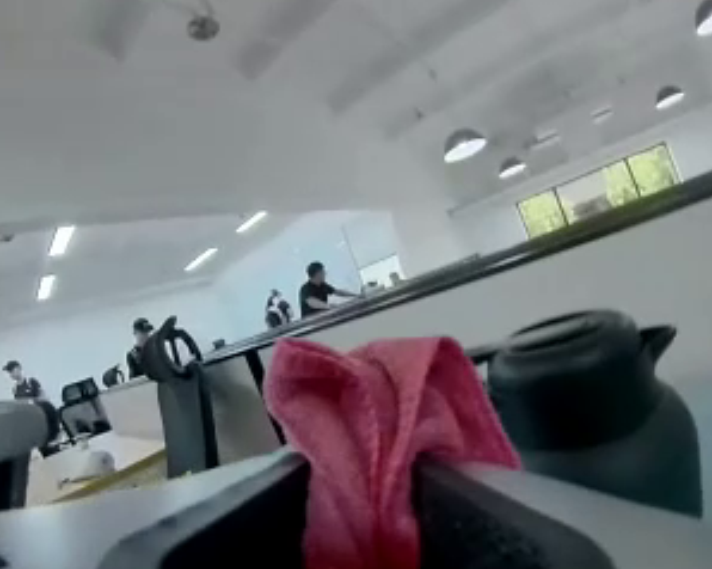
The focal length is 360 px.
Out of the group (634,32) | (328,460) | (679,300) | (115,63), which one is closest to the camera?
(328,460)

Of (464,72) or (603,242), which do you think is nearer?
(603,242)

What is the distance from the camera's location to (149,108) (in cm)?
282.0

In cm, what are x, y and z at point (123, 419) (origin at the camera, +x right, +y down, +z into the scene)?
(-121.8, 71.0, 165.3)

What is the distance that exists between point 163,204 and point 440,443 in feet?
10.761

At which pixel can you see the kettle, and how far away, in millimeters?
(593, 410), 152 millimeters

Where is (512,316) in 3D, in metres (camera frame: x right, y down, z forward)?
(0.244, 0.052, 0.533)

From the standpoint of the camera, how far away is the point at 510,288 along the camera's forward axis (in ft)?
1.733

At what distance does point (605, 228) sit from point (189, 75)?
3.786 metres

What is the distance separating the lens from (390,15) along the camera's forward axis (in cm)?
327.8

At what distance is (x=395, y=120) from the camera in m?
5.022

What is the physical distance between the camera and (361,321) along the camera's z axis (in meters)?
0.708

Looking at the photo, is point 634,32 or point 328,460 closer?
point 328,460

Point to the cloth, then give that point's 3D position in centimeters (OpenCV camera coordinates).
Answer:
(364, 472), at (0.2, 4.8, 8.7)

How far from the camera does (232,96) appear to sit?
345.6cm

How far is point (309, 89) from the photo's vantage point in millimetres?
4025

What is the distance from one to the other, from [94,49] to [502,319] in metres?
3.435

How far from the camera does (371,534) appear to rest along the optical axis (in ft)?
0.298

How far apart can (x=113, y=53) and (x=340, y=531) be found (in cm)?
357.0
